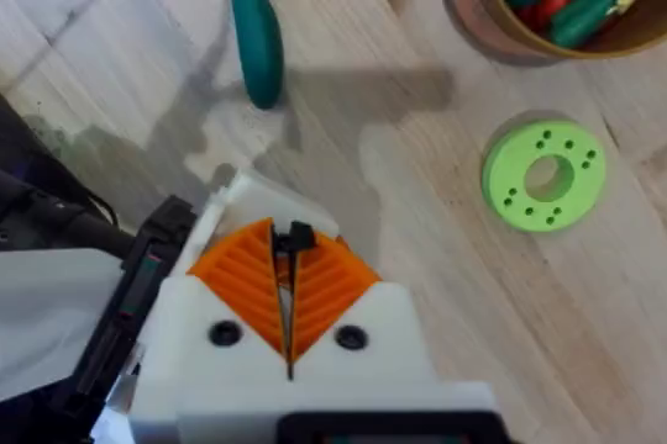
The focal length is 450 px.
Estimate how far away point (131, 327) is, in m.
0.20
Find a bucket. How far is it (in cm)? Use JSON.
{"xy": [498, 32], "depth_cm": 28.1}
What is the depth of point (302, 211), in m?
0.20
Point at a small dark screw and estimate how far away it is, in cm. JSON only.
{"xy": [350, 337], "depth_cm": 13.7}
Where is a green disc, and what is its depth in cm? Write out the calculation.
Position in the image: (541, 210)
Edge pixels: (483, 176), (604, 176)
Apparent span = 604 - 483 = 121 px
True span: about 9.0 cm
Depth = focal length * true span / apparent span = 450 * 9.0 / 121 = 33.5 cm
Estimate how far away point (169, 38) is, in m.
0.35
